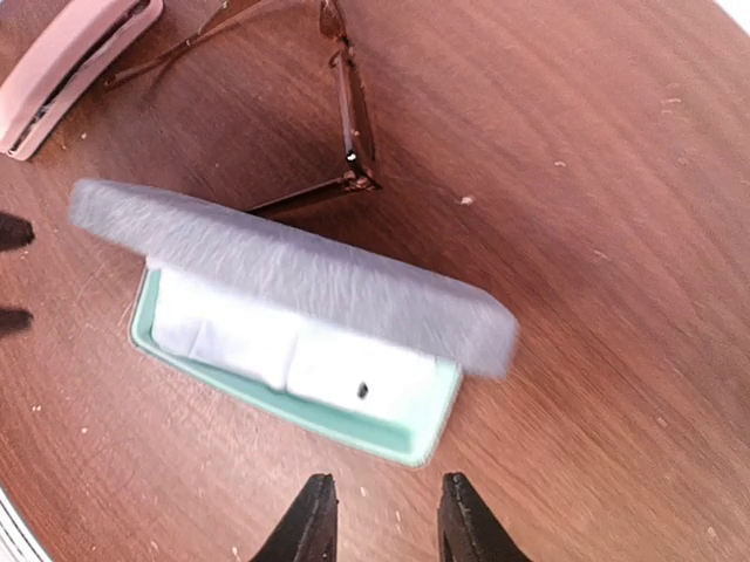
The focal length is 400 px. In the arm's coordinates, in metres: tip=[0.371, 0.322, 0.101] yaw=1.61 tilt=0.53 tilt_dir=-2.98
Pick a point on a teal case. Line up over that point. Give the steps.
Teal case: pixel (407, 441)
Spot straight below the gripper: (400, 417)
Gap right in the picture ≈ 0.003 m
Gap up in the picture ≈ -0.011 m
Picture right, in the arm's axes = (cos(yaw), sin(yaw)) = (cos(1.61), sin(1.61)) = (-0.039, 0.999)
Picture up, in the arm's axes = (-sin(yaw), cos(yaw)) = (-0.999, -0.039)
Move = gap right · picture right + gap up · picture up = 0.003 · (-0.039, 0.999) + (-0.011) · (-0.999, -0.039) = (0.011, 0.003) m
Target = tip + move = (0.371, 0.322) + (0.011, 0.003) = (0.382, 0.325) m
Distance to move = √(0.011² + 0.003²) = 0.011 m
Lined up already (within 0.02 m)? 0.011 < 0.02, so yes
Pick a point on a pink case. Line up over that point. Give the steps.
Pink case: pixel (89, 34)
Spot straight below the gripper: (400, 417)
Gap right in the picture ≈ -0.193 m
Gap up in the picture ≈ 0.227 m
Picture right, in the arm's axes = (cos(yaw), sin(yaw)) = (cos(1.61), sin(1.61)) = (-0.039, 0.999)
Picture up, in the arm's axes = (-sin(yaw), cos(yaw)) = (-0.999, -0.039)
Move = gap right · picture right + gap up · picture up = -0.193 · (-0.039, 0.999) + 0.227 · (-0.999, -0.039) = (-0.219, -0.202) m
Target = tip + move = (0.371, 0.322) + (-0.219, -0.202) = (0.152, 0.120) m
Distance to move = √((-0.219)² + (-0.202)²) = 0.298 m
Lined up already (within 0.02 m)? 0.298 ≥ 0.02, so no
